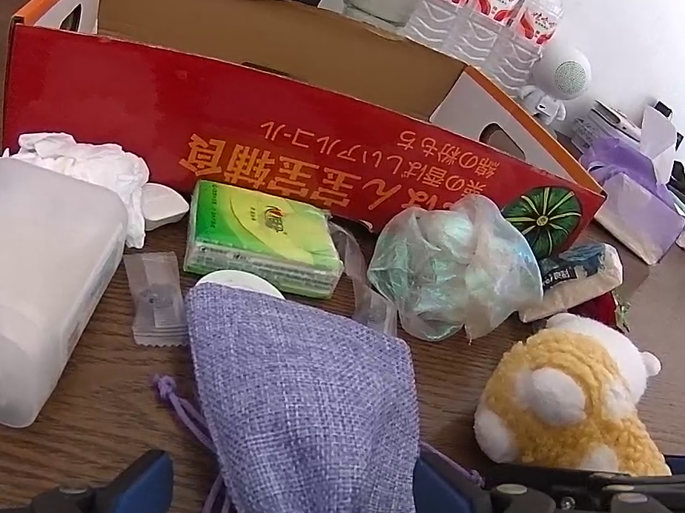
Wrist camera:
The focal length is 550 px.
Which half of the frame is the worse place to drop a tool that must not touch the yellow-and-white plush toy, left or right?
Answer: right
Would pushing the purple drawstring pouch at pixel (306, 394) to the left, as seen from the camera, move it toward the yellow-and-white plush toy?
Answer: no
